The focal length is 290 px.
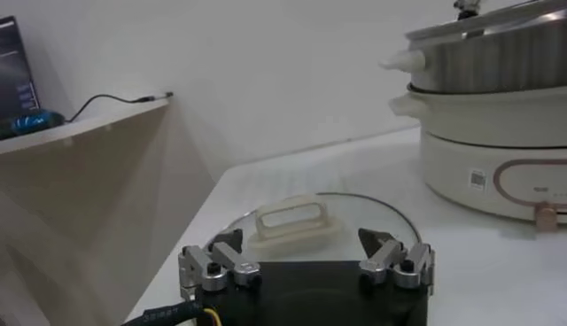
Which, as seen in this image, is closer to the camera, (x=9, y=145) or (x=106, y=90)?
(x=9, y=145)

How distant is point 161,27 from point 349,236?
62.3 centimetres

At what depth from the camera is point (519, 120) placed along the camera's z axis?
0.901ft

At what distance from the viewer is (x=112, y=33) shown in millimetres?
677

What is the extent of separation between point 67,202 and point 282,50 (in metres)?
0.736

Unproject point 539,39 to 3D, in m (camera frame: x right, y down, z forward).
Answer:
(0.213, -0.106, 0.242)

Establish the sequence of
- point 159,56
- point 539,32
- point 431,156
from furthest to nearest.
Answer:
point 159,56
point 431,156
point 539,32

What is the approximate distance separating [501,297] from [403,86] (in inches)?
20.92

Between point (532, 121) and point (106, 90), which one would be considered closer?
point (532, 121)

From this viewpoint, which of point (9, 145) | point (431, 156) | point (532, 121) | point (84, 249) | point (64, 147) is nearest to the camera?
point (532, 121)

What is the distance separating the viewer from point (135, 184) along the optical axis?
0.796m

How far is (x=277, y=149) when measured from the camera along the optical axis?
745 millimetres

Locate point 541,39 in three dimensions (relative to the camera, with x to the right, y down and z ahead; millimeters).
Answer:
(213, -105, 241)

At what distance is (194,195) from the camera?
0.797 m

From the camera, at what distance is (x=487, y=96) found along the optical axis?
11.02 inches

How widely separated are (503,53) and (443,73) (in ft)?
0.209

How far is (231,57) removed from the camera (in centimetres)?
67.7

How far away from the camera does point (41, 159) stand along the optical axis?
0.787 metres

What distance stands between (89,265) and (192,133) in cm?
56.7

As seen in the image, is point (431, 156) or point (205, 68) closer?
point (431, 156)

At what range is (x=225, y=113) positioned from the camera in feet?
2.366

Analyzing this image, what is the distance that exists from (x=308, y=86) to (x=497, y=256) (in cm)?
51.6

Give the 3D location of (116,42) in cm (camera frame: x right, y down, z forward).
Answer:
(-40.2, -29.1, 68.3)
